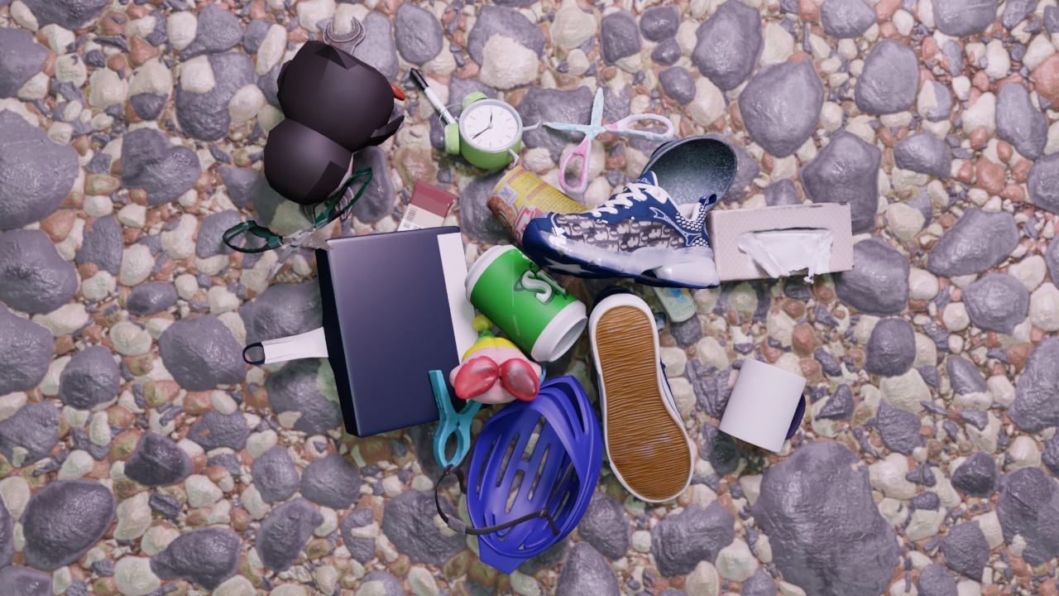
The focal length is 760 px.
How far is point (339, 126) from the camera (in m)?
0.829
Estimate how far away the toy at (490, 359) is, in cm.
90.2
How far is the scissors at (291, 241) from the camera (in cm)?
93.2
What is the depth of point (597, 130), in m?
0.939
